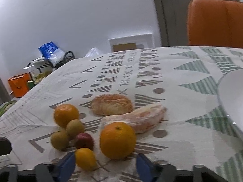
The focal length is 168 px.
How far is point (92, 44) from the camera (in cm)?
171.8
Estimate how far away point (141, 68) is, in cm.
35.4
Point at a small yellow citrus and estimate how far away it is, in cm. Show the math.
Pixel: (86, 158)
Edges: (82, 147), (88, 170)
Apparent size = √((88 − 82)² + (170 − 147)²) = 24 px
Actual size ≈ 2.6 cm
Depth = focal length × actual size ÷ apparent size = 168 × 2.6 ÷ 24 = 18.2 cm
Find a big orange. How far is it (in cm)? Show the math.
Pixel: (118, 140)
Edges: (99, 140), (136, 140)
Apparent size = 136 − 99 = 37 px
Actual size ≈ 3.9 cm
Depth = focal length × actual size ÷ apparent size = 168 × 3.9 ÷ 37 = 17.7 cm
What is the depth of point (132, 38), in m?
1.53
